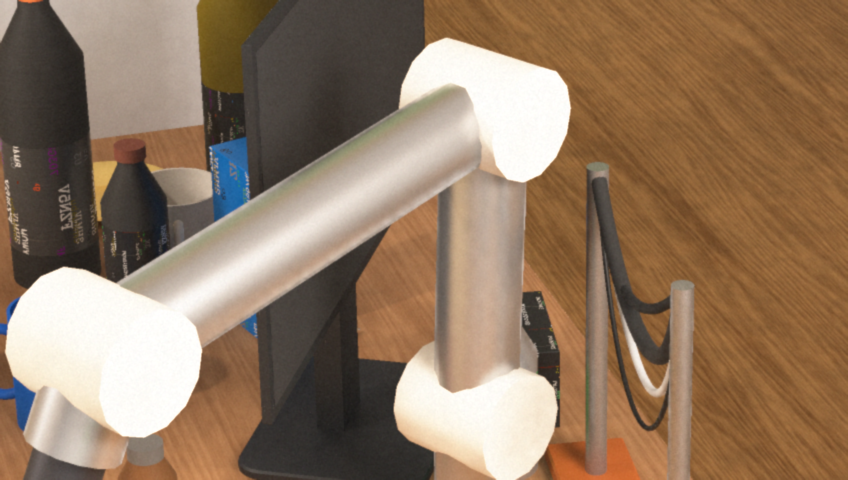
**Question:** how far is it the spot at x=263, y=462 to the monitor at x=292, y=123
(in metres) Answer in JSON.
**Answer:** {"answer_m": 0.37}

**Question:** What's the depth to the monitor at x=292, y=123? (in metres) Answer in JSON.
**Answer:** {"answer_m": 2.08}

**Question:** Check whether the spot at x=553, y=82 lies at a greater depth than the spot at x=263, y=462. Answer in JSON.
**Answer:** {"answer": false}

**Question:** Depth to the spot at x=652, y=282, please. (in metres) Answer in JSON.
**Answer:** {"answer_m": 4.18}

